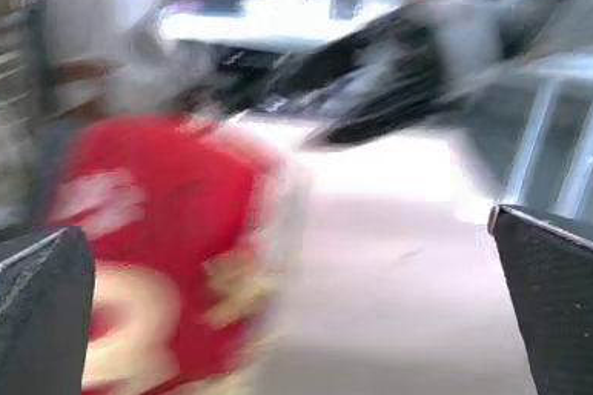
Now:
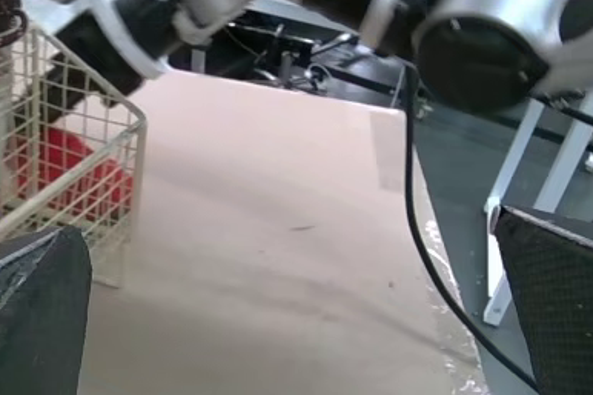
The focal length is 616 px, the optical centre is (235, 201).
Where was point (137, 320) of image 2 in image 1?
[272, 372]
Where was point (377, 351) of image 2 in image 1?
[481, 378]
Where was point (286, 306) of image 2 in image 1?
[392, 346]
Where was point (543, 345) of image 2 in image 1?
on the gripper
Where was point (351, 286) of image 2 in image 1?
[439, 322]
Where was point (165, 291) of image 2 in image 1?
[285, 343]
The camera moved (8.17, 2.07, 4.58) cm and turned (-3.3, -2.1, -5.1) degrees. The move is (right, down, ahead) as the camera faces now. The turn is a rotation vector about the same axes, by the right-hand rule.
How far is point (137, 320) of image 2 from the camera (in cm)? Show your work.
Match in image 1: (272, 372)
Lens distortion: small
Without the rotation = (272, 372) rotated by (3.3, 2.1, 5.1) degrees = (280, 338)
Disparity in x = 280 − 137 = 143 px
Pixels from centre = 280 − 235 = 45 px
Depth = (focal length × move right − pixels from centre × move ahead) / disparity = (616 × 8.17 − 45 × 4.58) / 143 = (5032.72 − 206.1) / 143 = 4826.62 / 143 = 33.8 cm
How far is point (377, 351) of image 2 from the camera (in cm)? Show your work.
Match in image 1: (481, 378)
Lens distortion: small
Without the rotation = (481, 378) rotated by (3.3, 2.1, 5.1) degrees = (488, 365)
Disparity in x = 488 − 377 = 111 px
Pixels from centre = 488 − 235 = 253 px
Depth = (focal length × move right − pixels from centre × move ahead) / disparity = (616 × 8.17 − 253 × 4.58) / 111 = (5032.72 − 1158.74) / 111 = 3873.98 / 111 = 34.9 cm
